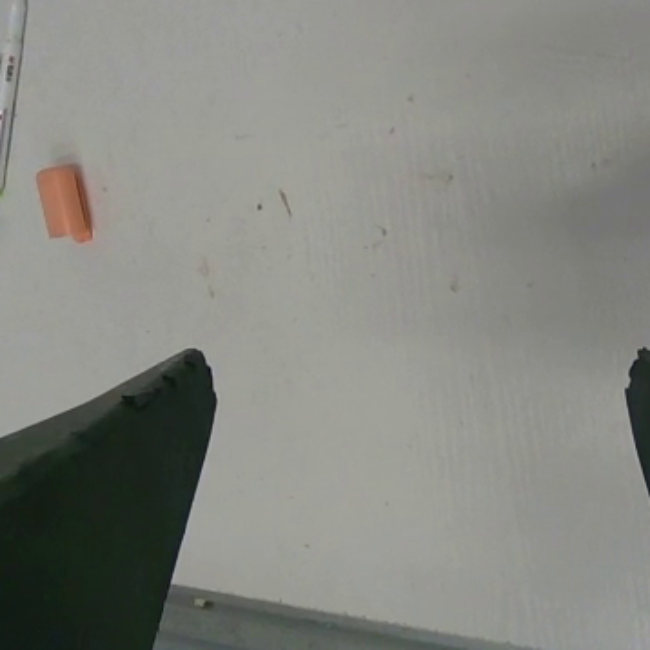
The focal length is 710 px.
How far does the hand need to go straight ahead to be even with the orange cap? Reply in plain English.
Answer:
About 8.4 inches, forward only.
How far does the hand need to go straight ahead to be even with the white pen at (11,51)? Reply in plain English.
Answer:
About 11.0 inches, forward only.
